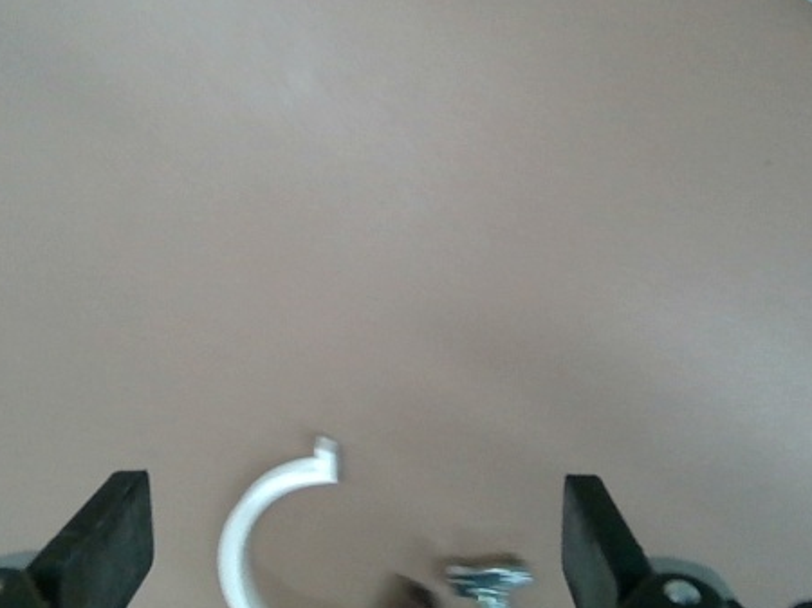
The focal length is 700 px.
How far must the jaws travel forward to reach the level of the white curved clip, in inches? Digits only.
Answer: 14.7
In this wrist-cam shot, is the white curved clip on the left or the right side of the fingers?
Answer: left
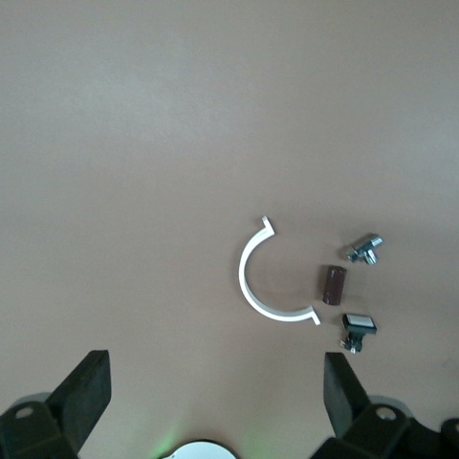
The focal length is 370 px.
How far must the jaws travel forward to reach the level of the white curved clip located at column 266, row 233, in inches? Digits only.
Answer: 17.0
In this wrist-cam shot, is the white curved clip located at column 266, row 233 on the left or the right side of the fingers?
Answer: right
